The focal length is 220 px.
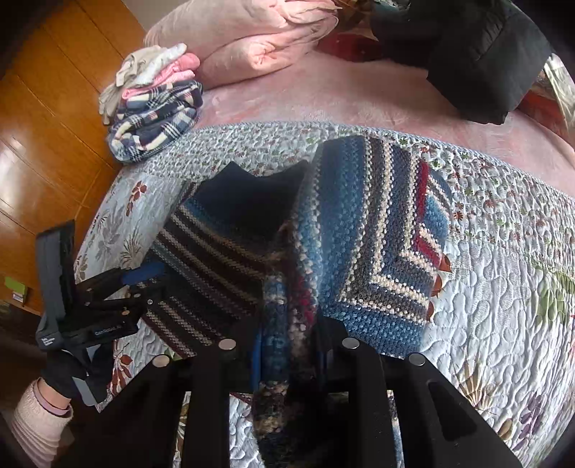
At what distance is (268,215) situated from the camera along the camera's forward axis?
25.0 centimetres

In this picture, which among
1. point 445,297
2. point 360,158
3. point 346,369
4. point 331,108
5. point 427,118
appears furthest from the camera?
point 331,108

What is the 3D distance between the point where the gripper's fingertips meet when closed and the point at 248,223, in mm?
148

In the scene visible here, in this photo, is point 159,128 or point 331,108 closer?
point 331,108

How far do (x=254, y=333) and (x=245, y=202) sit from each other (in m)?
0.22

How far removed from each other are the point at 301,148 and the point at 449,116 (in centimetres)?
28.7

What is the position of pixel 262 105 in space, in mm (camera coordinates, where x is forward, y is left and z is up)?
(434, 59, 323)

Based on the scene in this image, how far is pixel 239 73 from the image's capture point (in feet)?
1.55

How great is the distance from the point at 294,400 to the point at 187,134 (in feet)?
2.02

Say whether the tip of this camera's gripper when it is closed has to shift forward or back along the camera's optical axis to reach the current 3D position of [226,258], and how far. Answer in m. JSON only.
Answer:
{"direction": "forward", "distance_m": 0.115}

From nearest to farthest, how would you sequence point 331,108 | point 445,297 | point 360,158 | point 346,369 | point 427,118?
point 346,369, point 360,158, point 445,297, point 427,118, point 331,108

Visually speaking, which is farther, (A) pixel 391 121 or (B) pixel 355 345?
(A) pixel 391 121

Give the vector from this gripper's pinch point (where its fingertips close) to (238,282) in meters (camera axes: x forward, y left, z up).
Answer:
(0.098, 0.054, -0.002)

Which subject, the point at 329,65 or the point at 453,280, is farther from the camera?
the point at 329,65

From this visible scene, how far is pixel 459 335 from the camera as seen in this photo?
16.0cm

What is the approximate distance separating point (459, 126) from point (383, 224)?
13.44 inches

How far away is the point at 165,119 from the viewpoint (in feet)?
1.50

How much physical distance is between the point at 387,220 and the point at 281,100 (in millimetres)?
439

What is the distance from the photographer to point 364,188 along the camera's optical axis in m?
0.12

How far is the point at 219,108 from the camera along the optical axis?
1.635 feet

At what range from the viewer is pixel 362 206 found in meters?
0.12

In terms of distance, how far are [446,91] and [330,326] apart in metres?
0.40

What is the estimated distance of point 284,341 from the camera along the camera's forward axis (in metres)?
0.09

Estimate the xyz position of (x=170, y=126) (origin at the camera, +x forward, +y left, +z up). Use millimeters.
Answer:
(456, 307, 309)

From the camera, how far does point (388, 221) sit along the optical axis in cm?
11.5

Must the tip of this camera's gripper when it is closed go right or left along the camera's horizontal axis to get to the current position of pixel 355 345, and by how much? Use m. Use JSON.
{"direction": "right", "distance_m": 0.024}

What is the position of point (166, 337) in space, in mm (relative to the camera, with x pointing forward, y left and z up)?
(232, 153, -117)
